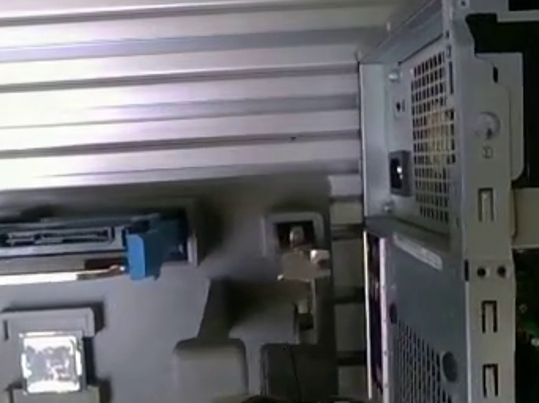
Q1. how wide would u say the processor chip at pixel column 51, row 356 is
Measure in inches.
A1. 1.4 inches

